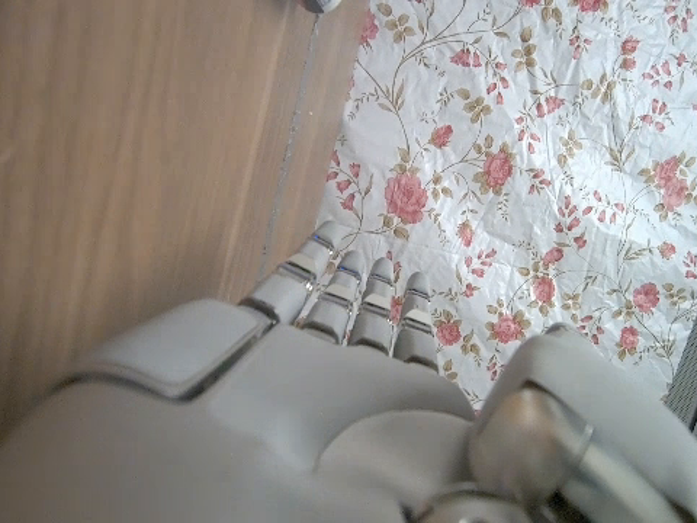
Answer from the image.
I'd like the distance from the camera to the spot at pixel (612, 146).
21.8 inches
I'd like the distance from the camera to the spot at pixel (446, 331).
23.5 inches
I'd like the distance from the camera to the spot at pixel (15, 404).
4.4 inches
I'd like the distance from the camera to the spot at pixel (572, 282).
22.9 inches
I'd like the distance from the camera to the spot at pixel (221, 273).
9.2 inches
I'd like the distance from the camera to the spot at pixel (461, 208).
22.7 inches
